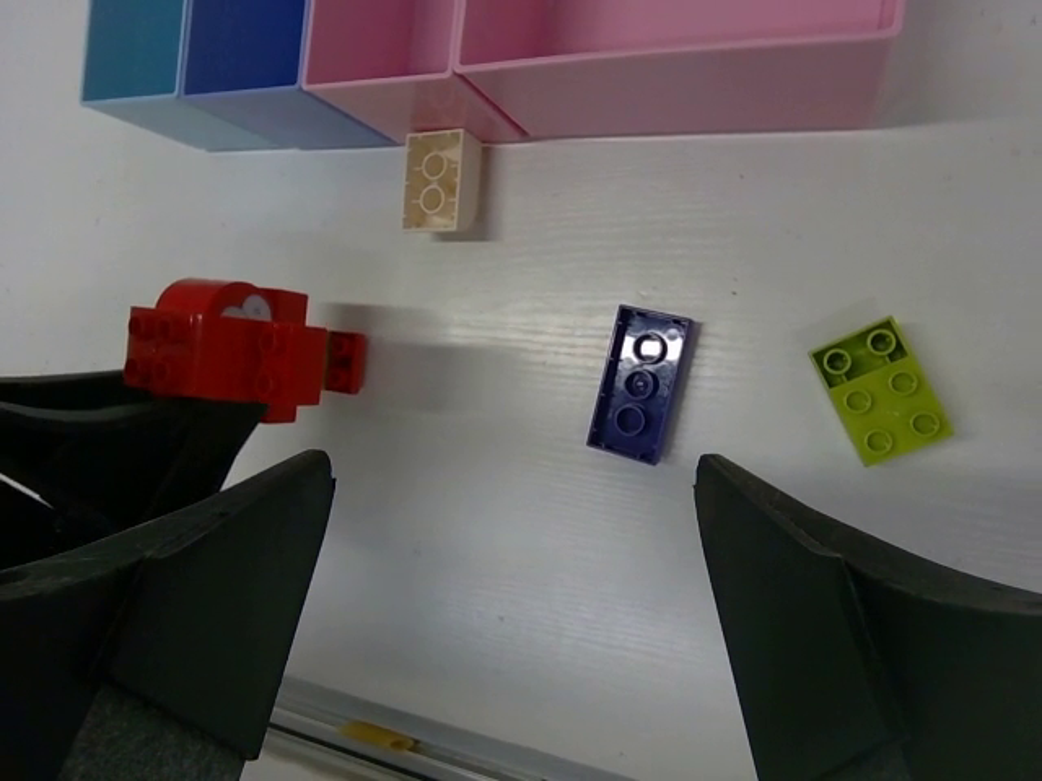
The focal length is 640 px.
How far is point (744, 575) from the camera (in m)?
0.11
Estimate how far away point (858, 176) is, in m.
0.25
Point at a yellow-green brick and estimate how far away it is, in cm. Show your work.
Position in the image: (891, 414)
Edge pixels: (851, 334), (910, 451)
Size in pixels = sqrt((910 - 851)^2 + (451 - 334)^2) = 131 px
Actual size: about 4.7 cm
Depth = focal length * actual size / size in pixels = 640 * 4.7 / 131 = 23.0 cm
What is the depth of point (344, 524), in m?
0.35
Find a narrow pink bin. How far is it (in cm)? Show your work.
Position in the image: (580, 69)
Edge pixels: (456, 69), (884, 69)
Size in pixels = 884 - 456 = 428 px
Actual size: about 14.6 cm
Depth = focal length * actual size / size in pixels = 640 * 14.6 / 428 = 21.8 cm
